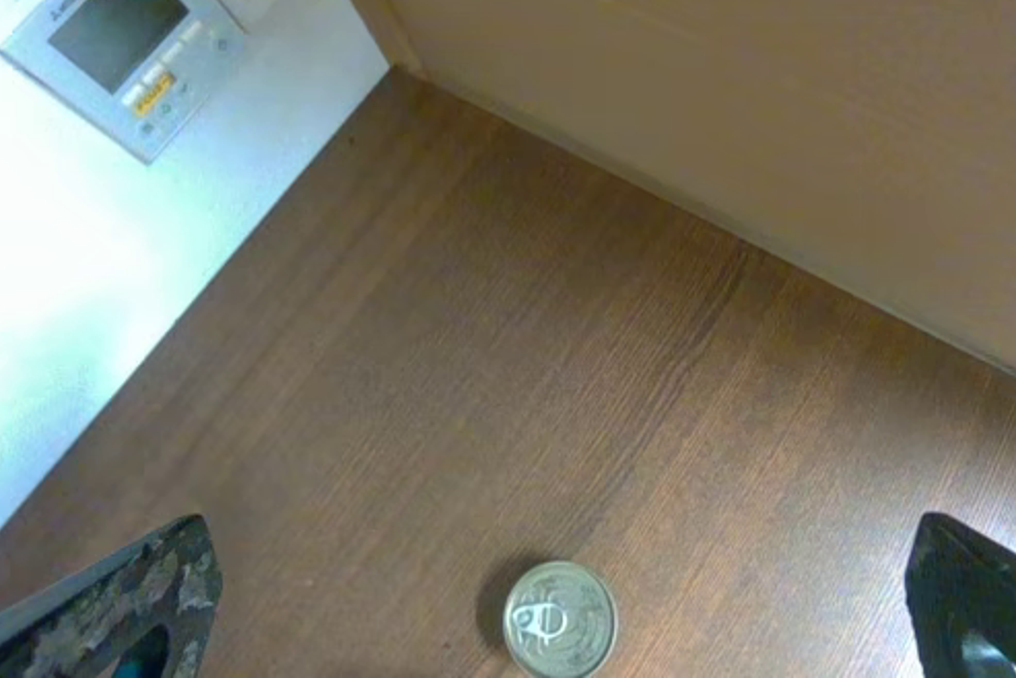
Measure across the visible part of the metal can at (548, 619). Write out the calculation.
Real size ≈ 7.4 cm
Edges: (503, 619), (615, 619)
Size in the image = 615 - 503 = 112 px
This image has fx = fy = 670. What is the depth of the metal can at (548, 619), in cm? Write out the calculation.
Distance from the camera = focal length × real size / size in the image = 670 × 7.4 / 112 = 44.3 cm
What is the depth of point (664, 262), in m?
0.560
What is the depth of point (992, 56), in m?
0.295
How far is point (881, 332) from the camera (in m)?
0.512
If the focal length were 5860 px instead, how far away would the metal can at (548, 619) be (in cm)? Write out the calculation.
Distance from the camera = focal length × real size / size in the image = 5860 × 7.4 / 112 = 387.2 cm
